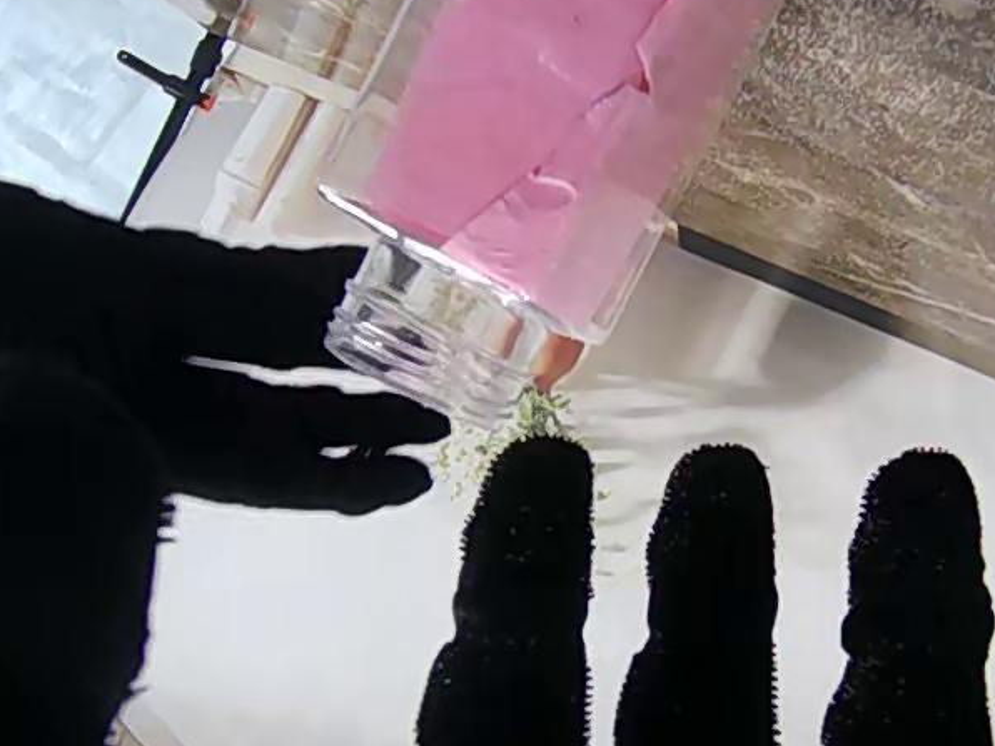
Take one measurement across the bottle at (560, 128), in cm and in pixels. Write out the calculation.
Actual size ≈ 7.0 cm
Edge pixels: (388, 43), (678, 186)
Size in pixels = sqrt((678 - 388)^2 + (186 - 43)^2) = 323 px
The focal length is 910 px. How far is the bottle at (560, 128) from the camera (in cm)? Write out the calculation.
Distance = focal length * actual size / size in pixels = 910 * 7.0 / 323 = 19.7 cm
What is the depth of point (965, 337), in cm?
47.3
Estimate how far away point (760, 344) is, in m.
0.659
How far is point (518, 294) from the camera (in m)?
0.190
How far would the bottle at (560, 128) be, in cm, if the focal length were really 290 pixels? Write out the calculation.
Distance = focal length * actual size / size in pixels = 290 * 7.0 / 323 = 6.3 cm
